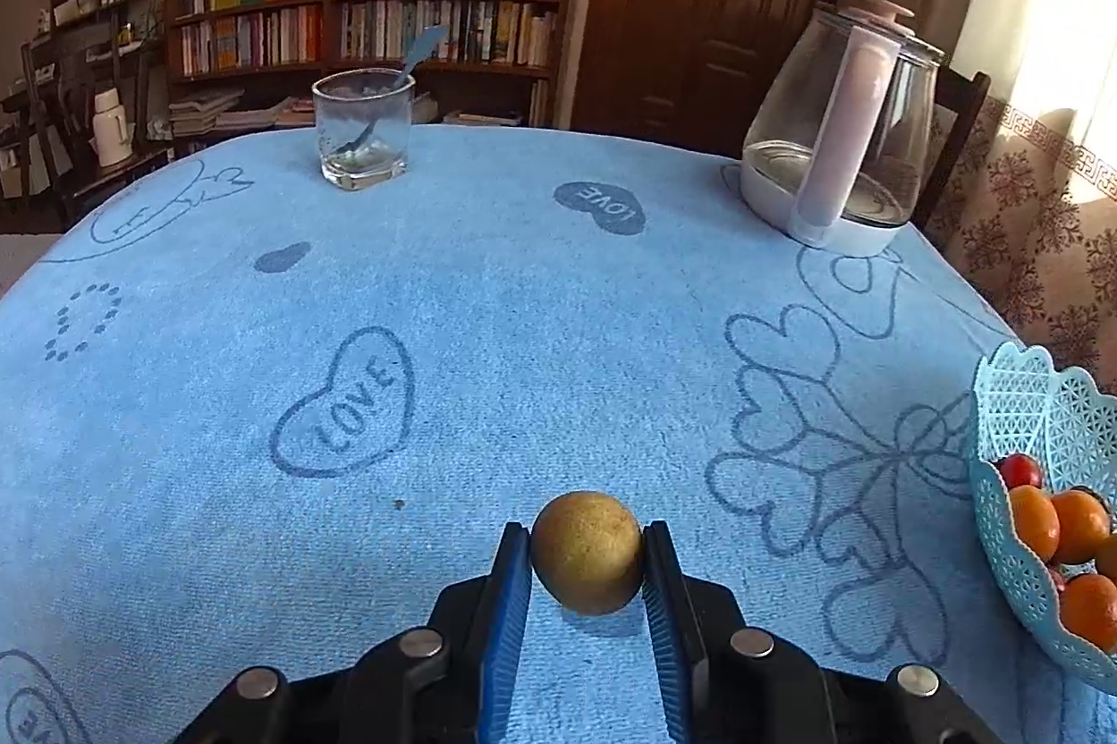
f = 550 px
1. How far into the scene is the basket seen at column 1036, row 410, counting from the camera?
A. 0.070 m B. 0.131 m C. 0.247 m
C. 0.247 m
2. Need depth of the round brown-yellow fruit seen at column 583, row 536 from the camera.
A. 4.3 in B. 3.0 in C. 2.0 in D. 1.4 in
A. 4.3 in
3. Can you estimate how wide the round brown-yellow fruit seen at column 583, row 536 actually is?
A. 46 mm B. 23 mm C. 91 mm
B. 23 mm
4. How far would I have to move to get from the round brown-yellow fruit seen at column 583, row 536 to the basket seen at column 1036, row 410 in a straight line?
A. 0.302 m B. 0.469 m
A. 0.302 m
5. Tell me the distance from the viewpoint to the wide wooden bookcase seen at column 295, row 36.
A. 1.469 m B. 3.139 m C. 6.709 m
A. 1.469 m
